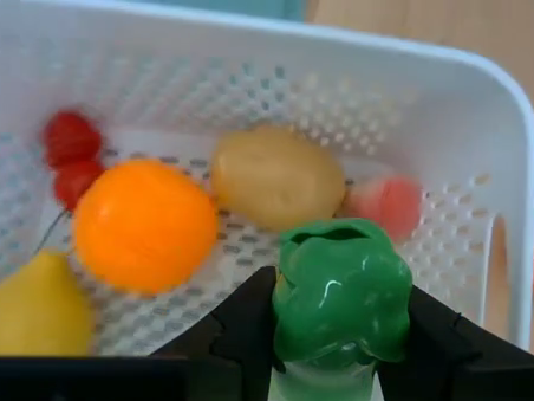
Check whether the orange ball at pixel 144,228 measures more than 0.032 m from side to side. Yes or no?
yes
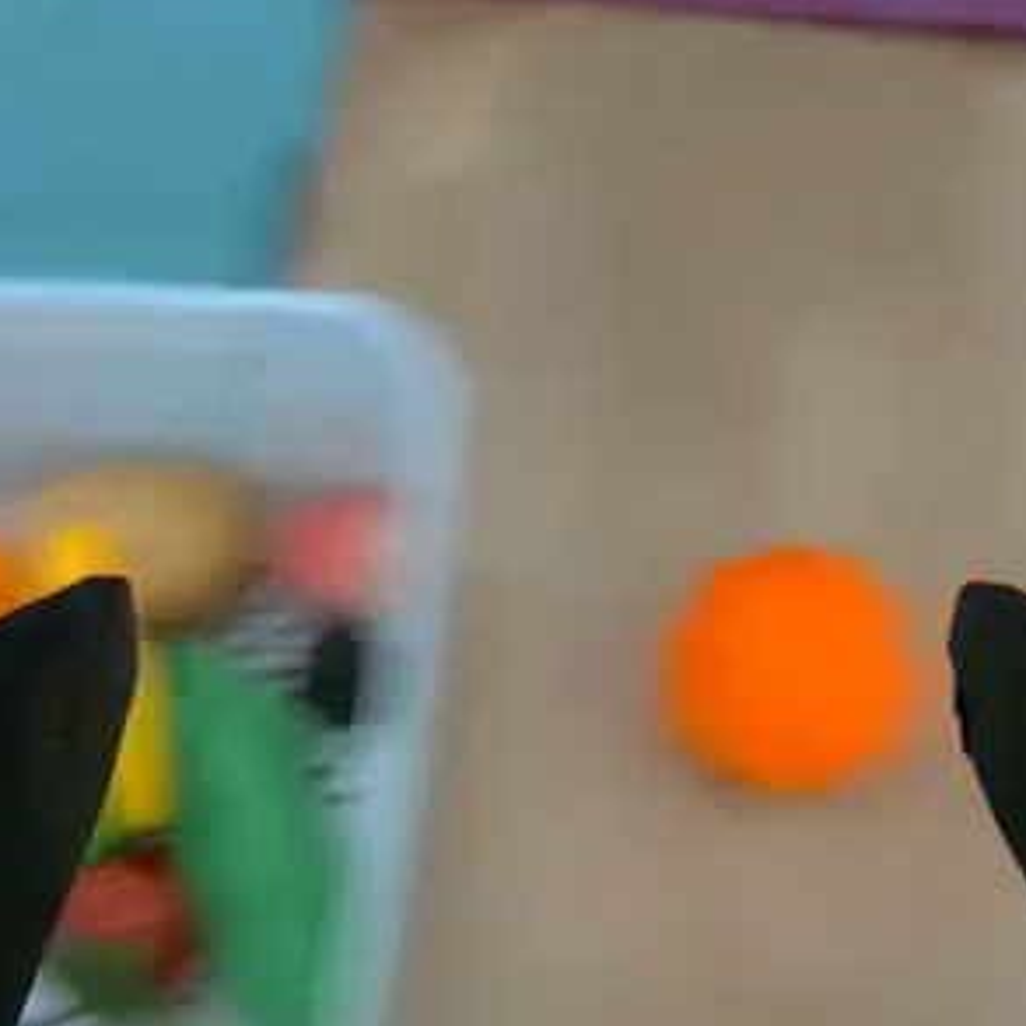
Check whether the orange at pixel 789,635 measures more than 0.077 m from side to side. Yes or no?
no
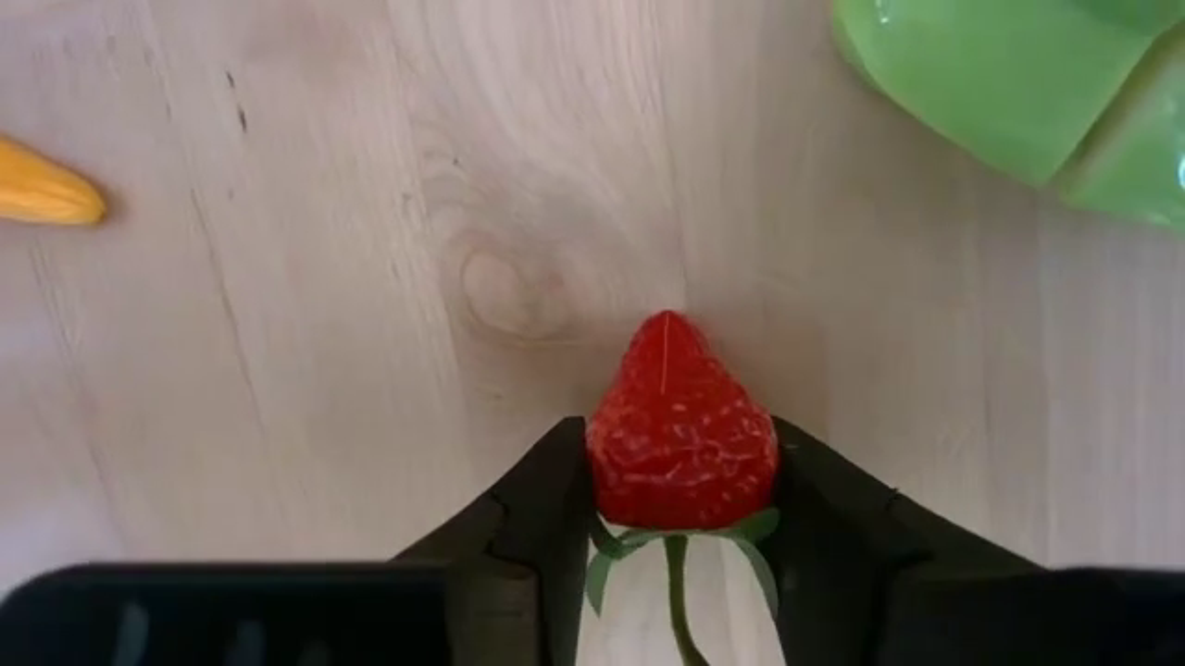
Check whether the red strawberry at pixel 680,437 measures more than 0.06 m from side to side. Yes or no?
no
